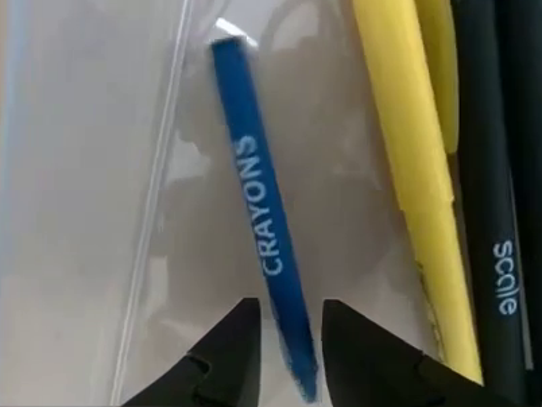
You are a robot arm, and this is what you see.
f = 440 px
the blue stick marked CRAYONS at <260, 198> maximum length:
8.7 cm
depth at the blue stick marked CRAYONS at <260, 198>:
9.3 cm
